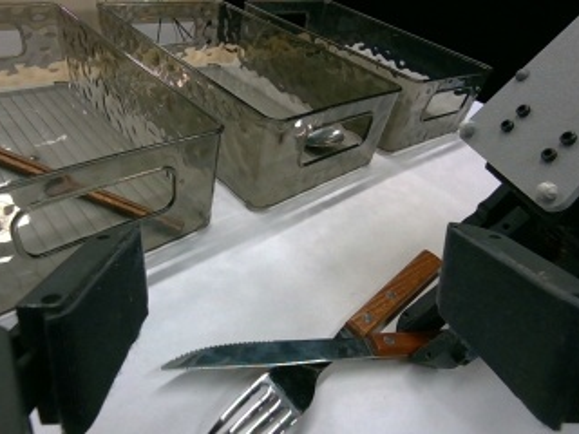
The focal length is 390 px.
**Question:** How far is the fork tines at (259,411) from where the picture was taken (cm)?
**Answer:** 16.9 cm

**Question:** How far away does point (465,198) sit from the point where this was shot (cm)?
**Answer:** 37.2 cm

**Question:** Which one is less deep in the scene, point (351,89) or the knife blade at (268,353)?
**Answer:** the knife blade at (268,353)

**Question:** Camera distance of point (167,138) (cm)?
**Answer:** 27.3 cm

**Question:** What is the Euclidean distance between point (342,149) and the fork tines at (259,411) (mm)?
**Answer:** 219 mm

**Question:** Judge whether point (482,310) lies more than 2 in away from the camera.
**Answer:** yes

